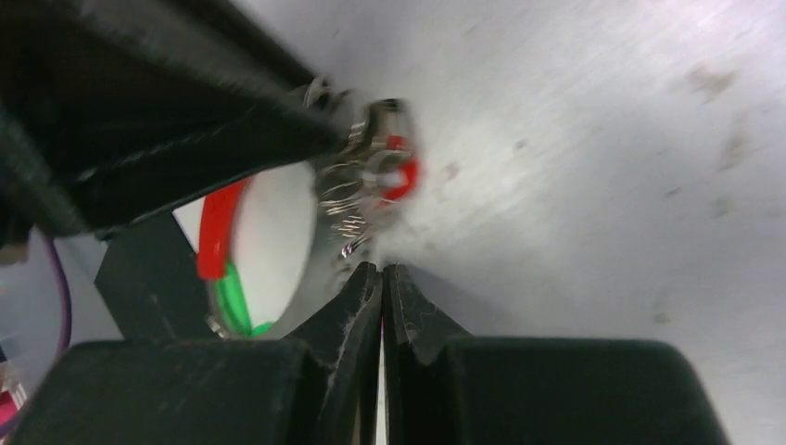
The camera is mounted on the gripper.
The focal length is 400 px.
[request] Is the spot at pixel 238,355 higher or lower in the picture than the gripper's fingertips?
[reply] The spot at pixel 238,355 is lower in the picture.
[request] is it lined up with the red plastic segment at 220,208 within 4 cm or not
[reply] No
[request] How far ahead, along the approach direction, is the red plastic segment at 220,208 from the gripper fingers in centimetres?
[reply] It's 5.2 cm.
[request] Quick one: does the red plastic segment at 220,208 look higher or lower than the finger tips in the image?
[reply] The red plastic segment at 220,208 is higher in the image.
